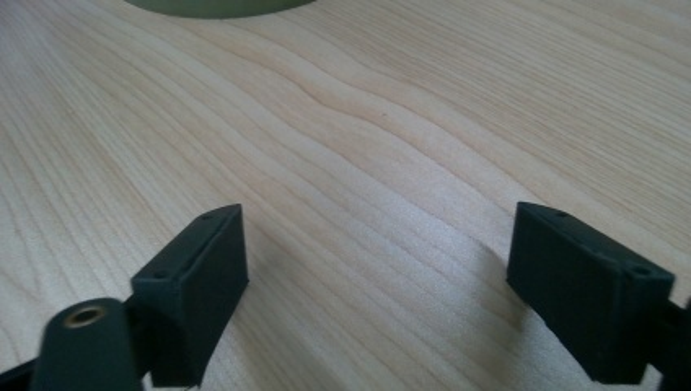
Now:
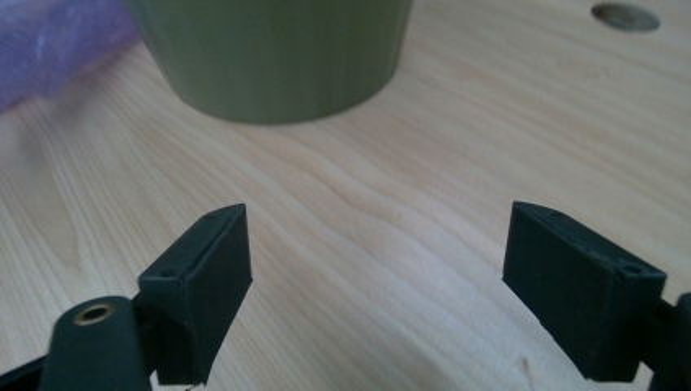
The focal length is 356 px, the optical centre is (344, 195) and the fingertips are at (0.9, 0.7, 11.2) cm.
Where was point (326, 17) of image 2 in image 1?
out of view
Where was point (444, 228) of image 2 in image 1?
[441, 127]
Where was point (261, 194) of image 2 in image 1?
[212, 97]
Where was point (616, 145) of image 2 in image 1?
[655, 26]
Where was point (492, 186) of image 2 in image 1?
[500, 78]
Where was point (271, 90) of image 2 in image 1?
out of view
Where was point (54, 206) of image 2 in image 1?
out of view
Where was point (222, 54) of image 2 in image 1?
out of view
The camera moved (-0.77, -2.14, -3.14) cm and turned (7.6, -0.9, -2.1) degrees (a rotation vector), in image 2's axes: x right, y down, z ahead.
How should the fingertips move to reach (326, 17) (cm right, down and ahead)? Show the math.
Match in image 1: out of view, so can't triangulate
Estimated depth ≈ 16.1 cm
Right of the camera = (x − centre x) × depth ÷ focal length = (326 − 344) × 16.1 ÷ 356 = -0.8 cm
Down from the camera = (y − centre y) × depth ÷ focal length = (17 − 195) × 16.1 ÷ 356 = -8.1 cm
From the fingertips = (right, down, depth) − fingertips = (-0.8, -8.1, 16.1) − (0.9, 0.7, 11.2) = (-1.7, -8.8, 4.9) cm
Between the fingers? no
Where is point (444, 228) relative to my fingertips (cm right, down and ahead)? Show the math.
Match in image 1: (441, 127)
Lens distortion: small
Without the rotation = (441, 127) rotated by (-7.6, 0.9, 2.1) degrees = (447, 178)
Disparity in y = 178 − 228 = -50 px
Pixels from centre = 178 − 195 = -17 px
Depth = (focal length × move down − pixels from centre × move ahead) ÷ disparity = (356 × (-2.14) − (-17) × (-3.14)) ÷ (-50) = (-761.84 − 53.38) ÷ (-50) = -815.22 ÷ (-50) = 16.3 cm
Right of the camera = (x − centre x) × depth ÷ focal length = (444 − 344) × 16.3 ÷ 356 = 4.6 cm
Down from the camera = (y − centre y) × depth ÷ focal length = (228 − 195) × 16.3 ÷ 356 = 1.5 cm
From the fingertips = (right, down, depth) − fingertips = (4.6, 1.5, 16.3) − (0.9, 0.7, 11.2) = (3.7, 0.8, 5.1) cm
Between the fingers? no
